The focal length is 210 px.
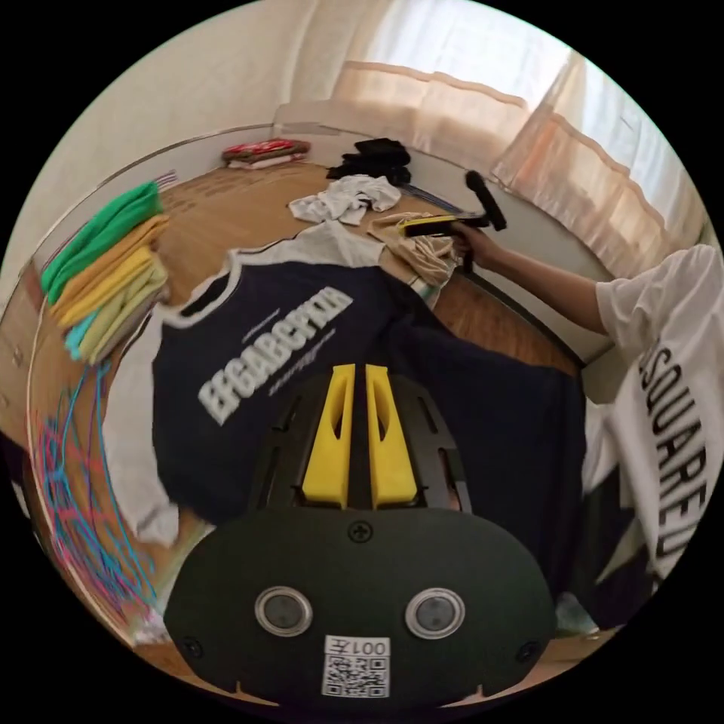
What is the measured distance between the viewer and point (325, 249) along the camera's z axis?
0.450 m

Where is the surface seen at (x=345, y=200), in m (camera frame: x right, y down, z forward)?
(-0.076, -0.595, 0.622)

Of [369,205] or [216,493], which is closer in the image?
[216,493]

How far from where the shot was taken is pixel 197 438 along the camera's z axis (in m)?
0.219

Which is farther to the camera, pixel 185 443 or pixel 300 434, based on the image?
pixel 185 443

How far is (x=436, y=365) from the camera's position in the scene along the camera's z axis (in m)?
0.305

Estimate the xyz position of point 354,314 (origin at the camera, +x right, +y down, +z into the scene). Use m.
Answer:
(-0.022, -0.091, 0.367)

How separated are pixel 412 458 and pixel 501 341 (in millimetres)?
1610

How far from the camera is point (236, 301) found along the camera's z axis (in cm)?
35.3

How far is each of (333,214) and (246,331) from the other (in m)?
0.501

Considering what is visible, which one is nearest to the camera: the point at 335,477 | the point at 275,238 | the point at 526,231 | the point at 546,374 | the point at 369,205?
the point at 335,477

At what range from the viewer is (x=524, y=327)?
1531 millimetres

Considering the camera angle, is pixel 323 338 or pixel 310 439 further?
pixel 323 338

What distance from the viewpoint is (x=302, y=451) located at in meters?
0.073

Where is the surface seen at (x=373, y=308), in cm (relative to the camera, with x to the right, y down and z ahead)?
(1.2, -10.5, 37.9)

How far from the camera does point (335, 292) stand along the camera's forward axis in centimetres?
38.9

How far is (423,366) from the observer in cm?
30.7

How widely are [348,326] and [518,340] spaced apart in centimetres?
162.6

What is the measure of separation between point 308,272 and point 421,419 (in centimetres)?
42.1

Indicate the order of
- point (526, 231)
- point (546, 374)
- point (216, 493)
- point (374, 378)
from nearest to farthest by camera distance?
point (374, 378) < point (216, 493) < point (546, 374) < point (526, 231)

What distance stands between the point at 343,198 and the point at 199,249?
0.516m

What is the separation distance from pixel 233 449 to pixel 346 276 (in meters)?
0.373

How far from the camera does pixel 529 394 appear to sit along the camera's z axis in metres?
0.259
